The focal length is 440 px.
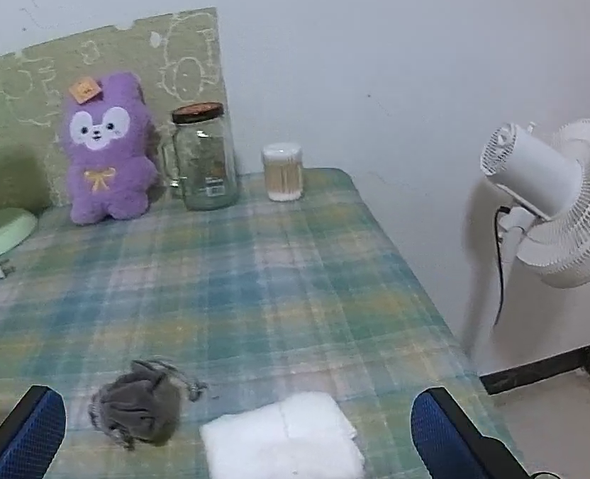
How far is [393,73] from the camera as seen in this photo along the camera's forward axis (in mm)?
669

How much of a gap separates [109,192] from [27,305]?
0.211 m

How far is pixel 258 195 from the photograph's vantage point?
0.635 m

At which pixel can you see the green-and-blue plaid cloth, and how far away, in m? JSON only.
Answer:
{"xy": [284, 278], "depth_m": 0.439}

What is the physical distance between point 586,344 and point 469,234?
0.721 meters

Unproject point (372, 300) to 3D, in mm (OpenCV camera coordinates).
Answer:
(73, 55, 400)

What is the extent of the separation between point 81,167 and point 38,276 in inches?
6.87

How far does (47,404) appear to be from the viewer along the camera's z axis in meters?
0.090

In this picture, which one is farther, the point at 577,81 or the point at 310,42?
the point at 577,81

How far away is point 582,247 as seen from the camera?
53.9cm

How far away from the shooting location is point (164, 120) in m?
0.647

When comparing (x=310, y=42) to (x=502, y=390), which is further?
(x=502, y=390)

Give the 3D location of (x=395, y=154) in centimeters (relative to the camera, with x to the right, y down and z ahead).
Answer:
(17.5, -14.8, 73.5)

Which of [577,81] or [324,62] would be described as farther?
[577,81]

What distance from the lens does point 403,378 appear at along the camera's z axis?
12.22 inches

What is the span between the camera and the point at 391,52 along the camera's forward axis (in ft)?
2.141

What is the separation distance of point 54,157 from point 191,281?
392 millimetres

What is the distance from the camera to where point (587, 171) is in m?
0.568
